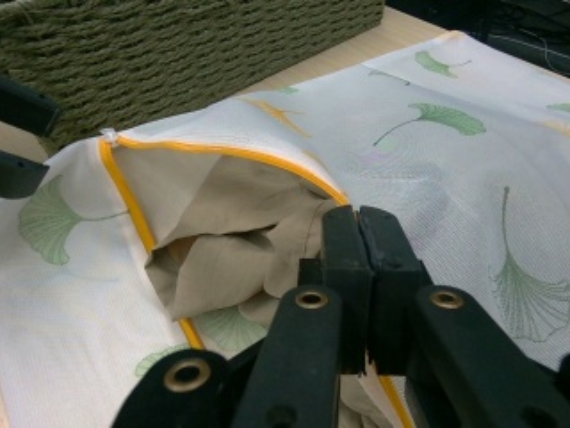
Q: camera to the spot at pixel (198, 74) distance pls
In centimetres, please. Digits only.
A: 33.6
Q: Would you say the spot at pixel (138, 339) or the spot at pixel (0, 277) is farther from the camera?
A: spot at pixel (0, 277)
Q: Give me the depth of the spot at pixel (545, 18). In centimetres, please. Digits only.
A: 170.3
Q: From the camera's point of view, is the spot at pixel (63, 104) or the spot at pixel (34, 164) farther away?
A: spot at pixel (63, 104)
